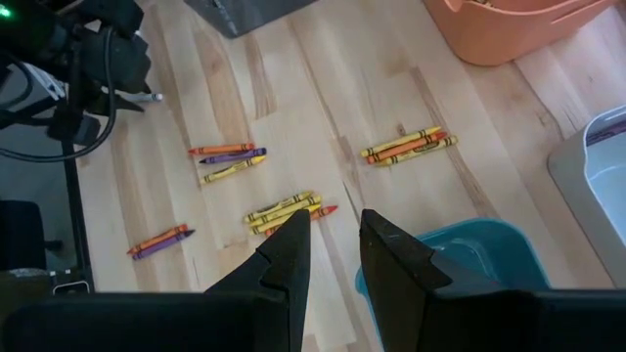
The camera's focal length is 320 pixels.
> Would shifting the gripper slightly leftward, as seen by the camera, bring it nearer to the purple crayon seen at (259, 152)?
Yes
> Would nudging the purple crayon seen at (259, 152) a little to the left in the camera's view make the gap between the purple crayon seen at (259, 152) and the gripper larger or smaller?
Larger
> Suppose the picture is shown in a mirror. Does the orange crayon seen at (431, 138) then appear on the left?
Yes
